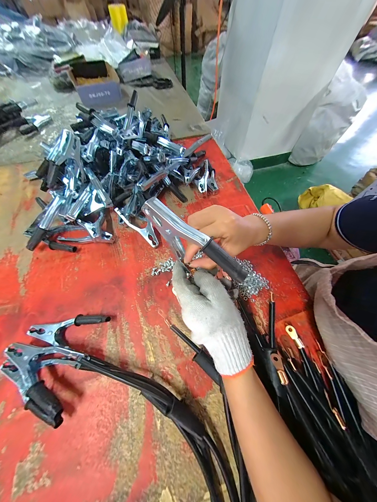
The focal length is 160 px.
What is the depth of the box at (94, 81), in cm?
79.9
